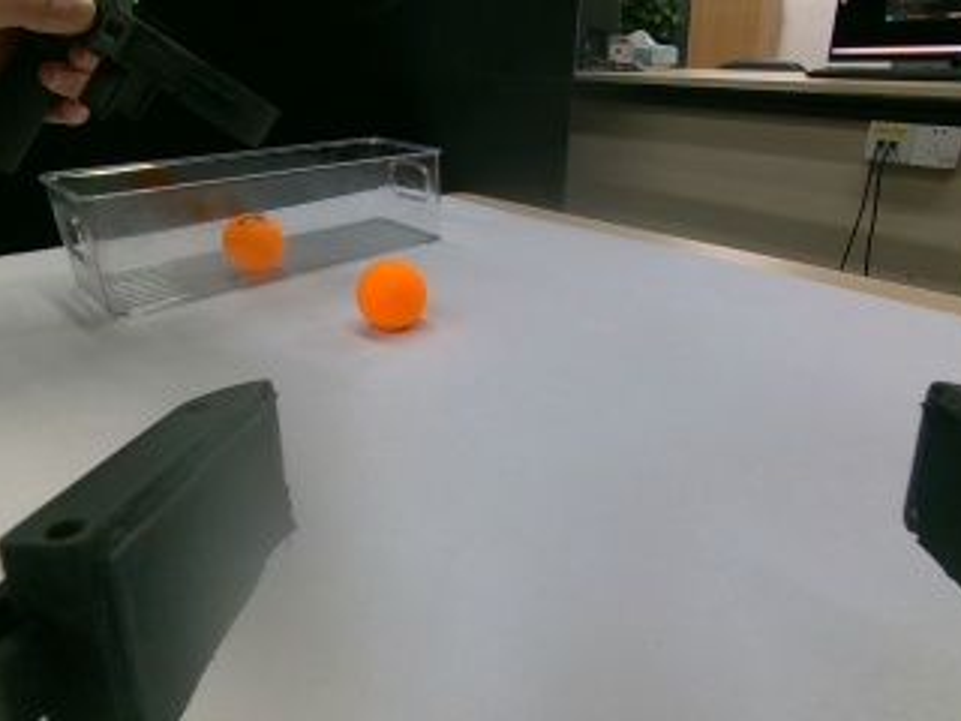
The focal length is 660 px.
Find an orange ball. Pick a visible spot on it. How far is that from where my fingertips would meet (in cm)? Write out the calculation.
Where the fingertips would meet: at (585, 398), depth ≈ 11.2 cm
Orange ball: at (391, 283), depth ≈ 35.7 cm
Ahead = object depth − fingertip depth = 35.7 − 11.2 = 24.5 cm
Right of the fingertips ≈ -8.6 cm
Down from the fingertips ≈ -4.8 cm
Total distance = √(ahead² + right² + down²) = √(24.5² + (-8.6)² + (-4.8)²) = 26.4 cm
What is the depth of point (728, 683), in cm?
16.7
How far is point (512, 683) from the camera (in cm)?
16.8
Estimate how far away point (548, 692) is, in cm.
16.5
